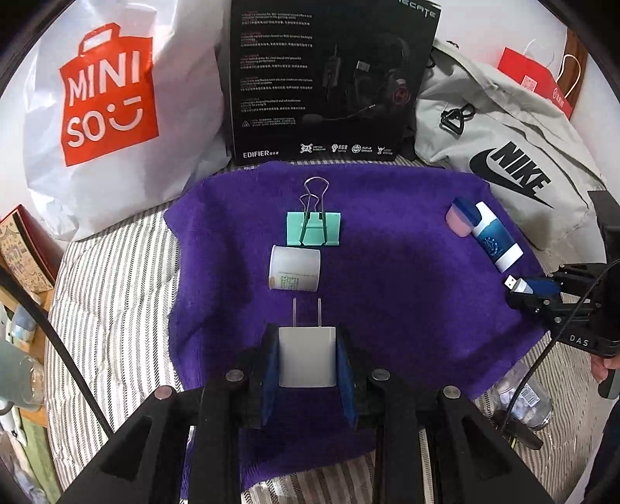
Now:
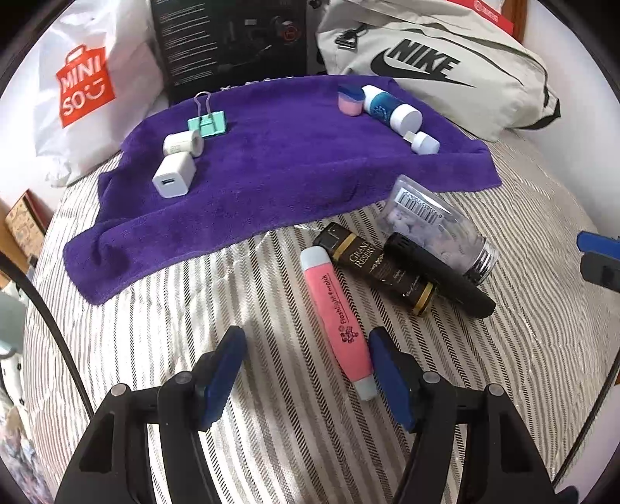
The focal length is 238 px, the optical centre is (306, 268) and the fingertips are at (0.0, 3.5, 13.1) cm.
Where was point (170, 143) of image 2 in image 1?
[281, 268]
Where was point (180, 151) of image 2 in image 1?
[300, 289]
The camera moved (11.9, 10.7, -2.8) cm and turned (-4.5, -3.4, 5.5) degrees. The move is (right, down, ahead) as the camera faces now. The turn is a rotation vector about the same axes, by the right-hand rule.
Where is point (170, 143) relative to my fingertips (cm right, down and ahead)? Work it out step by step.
Match in image 1: (281, 268)
Lens distortion: too large to triangulate
Depth ≈ 17.2 cm
Right of the camera ≈ -12.6 cm
Down from the camera ≈ -11.7 cm
From the fingertips = (right, down, depth) - fingertips = (-12.6, -11.7, 17.2) - (0.0, 3.5, 13.1) = (-12.6, -15.2, 4.1) cm
Would the fingertips close on that exact spot? no
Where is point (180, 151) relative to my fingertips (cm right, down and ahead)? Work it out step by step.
Match in image 1: (300, 289)
Lens distortion: too large to triangulate
Depth ≈ 17.7 cm
Right of the camera ≈ -11.5 cm
Down from the camera ≈ -10.8 cm
From the fingertips = (right, down, depth) - fingertips = (-11.5, -10.8, 17.7) - (0.0, 3.5, 13.1) = (-11.5, -14.3, 4.6) cm
Would the fingertips close on that exact spot? no
